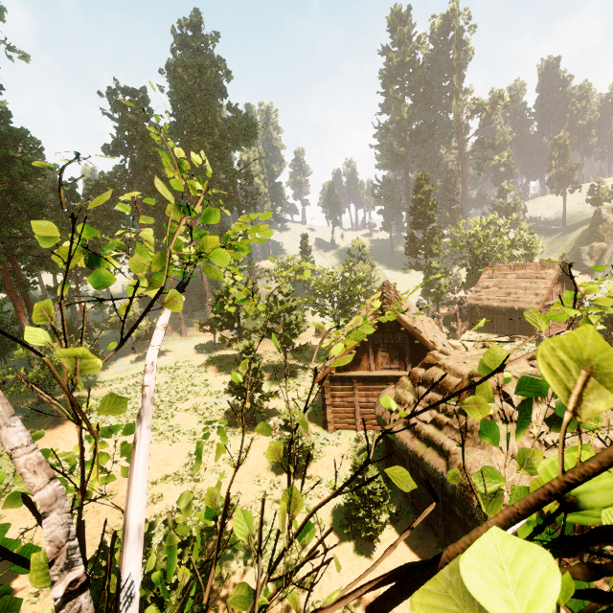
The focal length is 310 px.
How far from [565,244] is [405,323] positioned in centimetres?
7022

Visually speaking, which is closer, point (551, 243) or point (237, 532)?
point (237, 532)

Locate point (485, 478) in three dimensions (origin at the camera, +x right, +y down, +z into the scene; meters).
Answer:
(1.85, 1.78, 3.17)

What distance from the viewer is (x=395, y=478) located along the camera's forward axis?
8.24ft

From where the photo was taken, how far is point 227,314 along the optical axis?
1165 inches

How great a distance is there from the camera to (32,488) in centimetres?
132

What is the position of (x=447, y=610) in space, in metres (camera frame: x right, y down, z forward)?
(0.35, 0.76, 0.76)

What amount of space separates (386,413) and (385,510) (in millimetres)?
3654

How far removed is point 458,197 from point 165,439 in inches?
3163

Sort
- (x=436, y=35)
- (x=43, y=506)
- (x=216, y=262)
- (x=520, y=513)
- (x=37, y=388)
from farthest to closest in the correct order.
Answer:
1. (x=436, y=35)
2. (x=216, y=262)
3. (x=37, y=388)
4. (x=43, y=506)
5. (x=520, y=513)

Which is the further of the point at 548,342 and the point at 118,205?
the point at 118,205

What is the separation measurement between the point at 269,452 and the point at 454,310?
3601cm

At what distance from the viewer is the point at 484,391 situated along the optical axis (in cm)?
352

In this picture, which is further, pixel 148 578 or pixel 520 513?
pixel 148 578

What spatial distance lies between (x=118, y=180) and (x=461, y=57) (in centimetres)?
8475

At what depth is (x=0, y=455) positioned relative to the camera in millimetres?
18922

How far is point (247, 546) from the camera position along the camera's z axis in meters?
12.3

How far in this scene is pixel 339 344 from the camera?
3.42 m

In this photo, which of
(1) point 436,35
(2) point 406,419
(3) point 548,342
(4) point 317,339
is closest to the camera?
(3) point 548,342

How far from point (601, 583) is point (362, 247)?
46.2 m

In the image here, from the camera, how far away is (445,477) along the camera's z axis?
9750 mm

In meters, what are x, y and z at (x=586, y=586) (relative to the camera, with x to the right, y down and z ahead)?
(2.13, 2.13, 2.33)

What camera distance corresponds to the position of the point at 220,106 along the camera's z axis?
2258 inches
